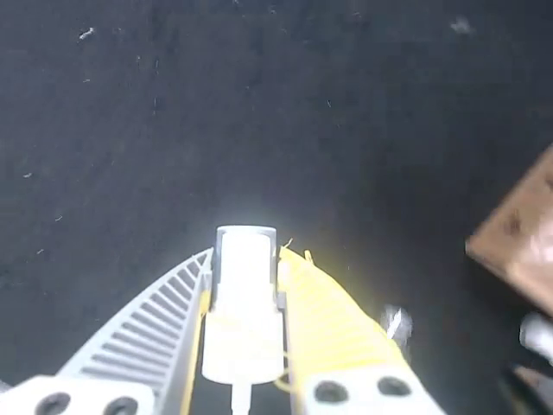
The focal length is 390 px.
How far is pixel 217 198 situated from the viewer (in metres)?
0.267

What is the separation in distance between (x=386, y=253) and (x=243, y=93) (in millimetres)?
143

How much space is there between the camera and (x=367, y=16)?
0.243m

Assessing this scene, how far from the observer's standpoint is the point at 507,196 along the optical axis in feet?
0.832

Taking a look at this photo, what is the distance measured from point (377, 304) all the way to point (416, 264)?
0.038 meters

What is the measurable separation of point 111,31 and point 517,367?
0.350m

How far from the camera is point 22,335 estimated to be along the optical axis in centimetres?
29.0

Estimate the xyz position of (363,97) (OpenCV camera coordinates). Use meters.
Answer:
(0.062, -0.068, 0.250)

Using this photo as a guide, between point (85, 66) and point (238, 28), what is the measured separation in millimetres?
105

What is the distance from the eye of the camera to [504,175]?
0.251 meters

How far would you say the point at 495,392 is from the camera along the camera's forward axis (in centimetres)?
26.8

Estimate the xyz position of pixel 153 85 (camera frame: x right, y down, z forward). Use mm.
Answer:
(-74, -78, 260)

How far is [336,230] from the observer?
0.264 m

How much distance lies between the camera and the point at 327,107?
25.3 centimetres

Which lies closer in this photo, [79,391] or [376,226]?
[79,391]

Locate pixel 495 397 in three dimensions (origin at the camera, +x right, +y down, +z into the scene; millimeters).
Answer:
(157, 132, 268)

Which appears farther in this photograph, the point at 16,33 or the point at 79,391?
the point at 16,33

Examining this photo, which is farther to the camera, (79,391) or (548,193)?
(548,193)

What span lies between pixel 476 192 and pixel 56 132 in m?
0.283

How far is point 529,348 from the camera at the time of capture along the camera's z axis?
26.2cm

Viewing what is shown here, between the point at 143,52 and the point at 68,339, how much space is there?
21.1 cm
